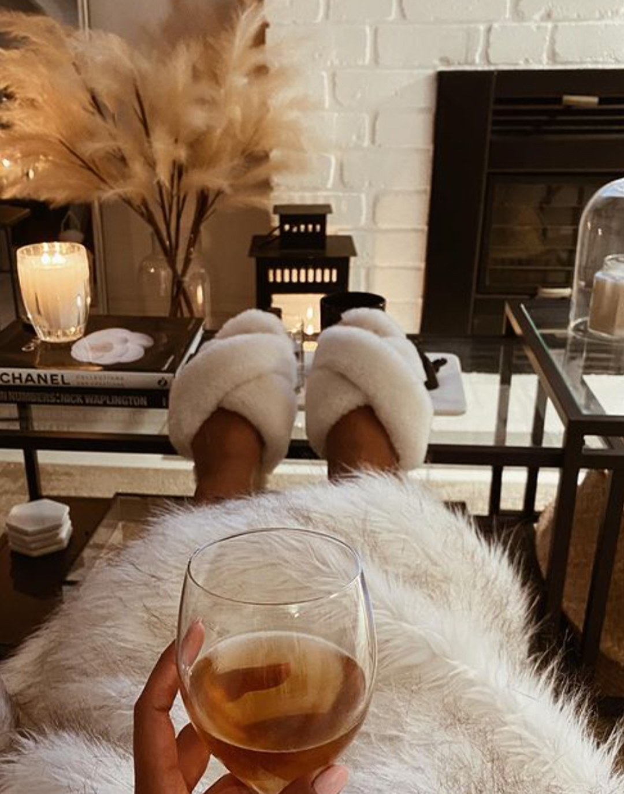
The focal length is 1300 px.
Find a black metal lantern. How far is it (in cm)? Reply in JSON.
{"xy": [300, 255], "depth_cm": 173.2}
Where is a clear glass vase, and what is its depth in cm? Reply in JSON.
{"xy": [155, 283], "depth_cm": 186.7}
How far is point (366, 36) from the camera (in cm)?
176.8
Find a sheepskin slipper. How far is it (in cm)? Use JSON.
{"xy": [240, 383], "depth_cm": 126.7}
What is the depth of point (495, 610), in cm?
95.4
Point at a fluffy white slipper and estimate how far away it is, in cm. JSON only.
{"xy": [370, 382], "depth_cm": 125.3}
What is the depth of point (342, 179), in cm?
185.9
